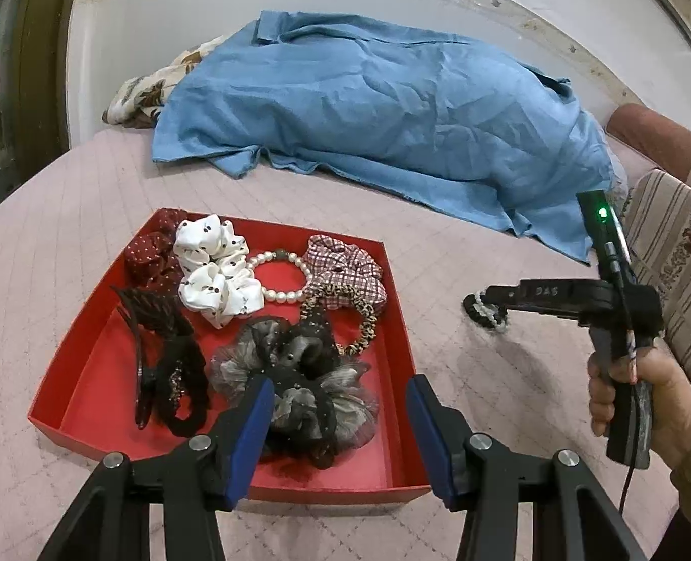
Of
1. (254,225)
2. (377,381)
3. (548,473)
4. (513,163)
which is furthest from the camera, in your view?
(513,163)

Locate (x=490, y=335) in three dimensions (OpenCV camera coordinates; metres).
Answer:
(0.154, 0.056, 0.299)

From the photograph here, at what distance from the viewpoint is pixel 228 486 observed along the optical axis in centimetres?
6.3

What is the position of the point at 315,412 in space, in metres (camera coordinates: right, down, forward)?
(-0.016, 0.069, 0.153)

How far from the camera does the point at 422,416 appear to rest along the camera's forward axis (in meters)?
0.090

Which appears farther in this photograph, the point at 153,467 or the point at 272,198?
the point at 272,198

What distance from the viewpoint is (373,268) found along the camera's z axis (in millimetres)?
279

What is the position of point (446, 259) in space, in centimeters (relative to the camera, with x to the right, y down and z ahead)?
(13.4, -2.9, 39.4)

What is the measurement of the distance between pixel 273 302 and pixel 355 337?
74 mm

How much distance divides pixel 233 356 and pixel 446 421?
0.125 metres

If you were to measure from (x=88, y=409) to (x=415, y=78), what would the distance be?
0.657 m

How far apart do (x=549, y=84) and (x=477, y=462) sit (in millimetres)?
1000

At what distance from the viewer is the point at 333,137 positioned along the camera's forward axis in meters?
0.495

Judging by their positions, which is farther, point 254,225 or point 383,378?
point 254,225

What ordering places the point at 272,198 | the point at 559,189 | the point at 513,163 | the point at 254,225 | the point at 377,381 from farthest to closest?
the point at 559,189 > the point at 513,163 > the point at 272,198 > the point at 254,225 > the point at 377,381

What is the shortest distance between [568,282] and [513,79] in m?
0.567

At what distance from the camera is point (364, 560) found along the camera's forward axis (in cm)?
11.8

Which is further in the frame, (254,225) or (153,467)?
(254,225)

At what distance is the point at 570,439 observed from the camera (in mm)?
209

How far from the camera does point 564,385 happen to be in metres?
0.265

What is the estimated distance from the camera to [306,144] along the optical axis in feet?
1.660

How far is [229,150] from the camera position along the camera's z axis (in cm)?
44.9

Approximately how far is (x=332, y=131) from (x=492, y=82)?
0.344 metres
